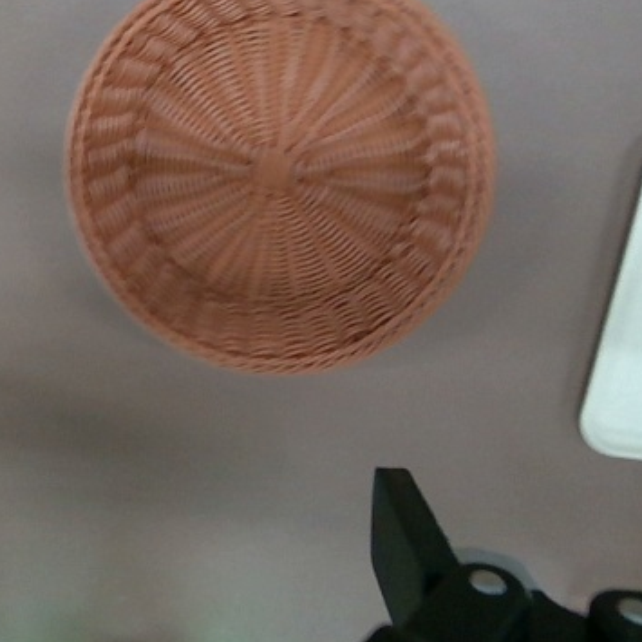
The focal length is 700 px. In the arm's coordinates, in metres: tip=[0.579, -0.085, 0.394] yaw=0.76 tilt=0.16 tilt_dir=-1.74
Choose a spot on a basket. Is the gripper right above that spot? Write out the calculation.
Basket: pixel (279, 160)
Spot straight below the gripper: (269, 192)
Error right in the image ~ 0.006 m
Error up in the image ~ 0.024 m
Image right, in the arm's axes = (cos(yaw), sin(yaw)) = (cos(0.76), sin(0.76)) = (0.725, 0.689)
Image up, in the arm's axes = (-sin(yaw), cos(yaw)) = (-0.689, 0.725)
Move = error right * image right + error up * image up = 0.006 * (0.725, 0.689) + 0.024 * (-0.689, 0.725) = (-0.012, 0.022) m
Goal = tip + move = (0.579, -0.085) + (-0.012, 0.022) = (0.567, -0.063) m
Distance to move = sqrt((-0.012)**2 + 0.022**2) = 0.025 m
Lined up (within 0.02 m)? 0.025 >= 0.02, so no
